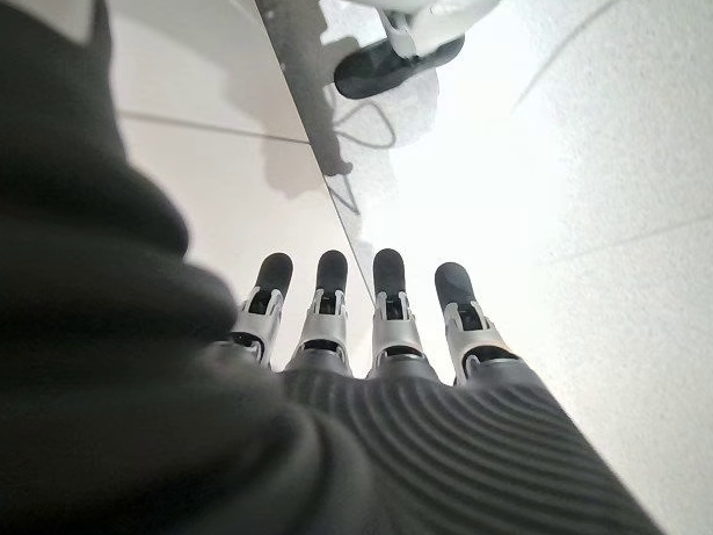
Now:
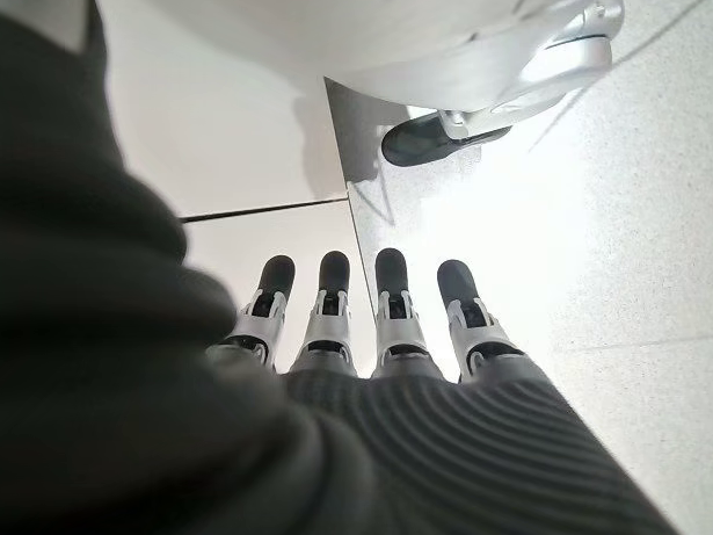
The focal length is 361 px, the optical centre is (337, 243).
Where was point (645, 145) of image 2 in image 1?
[594, 41]
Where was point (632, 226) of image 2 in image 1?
[593, 127]
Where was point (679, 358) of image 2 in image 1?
[655, 249]
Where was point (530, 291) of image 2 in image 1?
[504, 212]
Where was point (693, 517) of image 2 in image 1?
[692, 402]
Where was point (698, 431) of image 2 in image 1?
[683, 318]
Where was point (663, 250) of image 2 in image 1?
[626, 145]
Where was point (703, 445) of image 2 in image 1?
[690, 330]
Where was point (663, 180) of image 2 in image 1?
[616, 74]
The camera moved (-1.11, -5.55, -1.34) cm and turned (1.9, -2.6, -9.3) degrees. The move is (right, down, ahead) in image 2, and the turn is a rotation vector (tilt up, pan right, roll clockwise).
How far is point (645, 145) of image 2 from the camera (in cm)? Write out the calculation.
In image 1: (594, 41)
Lens distortion: too large to triangulate
Depth by eye ≈ 47.4 cm
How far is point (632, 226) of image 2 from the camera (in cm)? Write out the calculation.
In image 1: (593, 127)
Lens distortion: too large to triangulate
Depth by eye ≈ 49.0 cm
